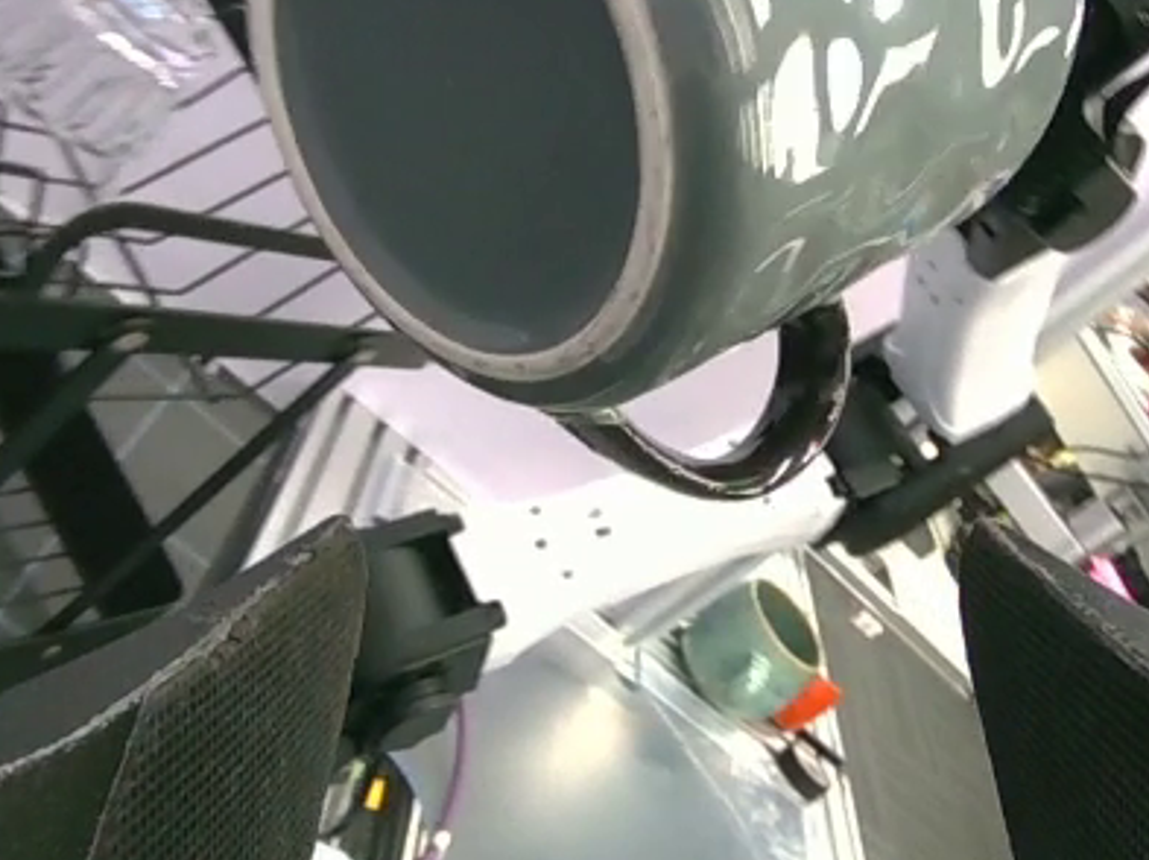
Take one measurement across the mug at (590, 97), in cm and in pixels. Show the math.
Physical size ≈ 11.6 cm
Opposite edges: (267, 97), (1059, 97)
Apparent size = 1059 − 267 = 792 px
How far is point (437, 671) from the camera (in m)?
0.48
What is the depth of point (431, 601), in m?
0.48
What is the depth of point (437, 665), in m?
0.48
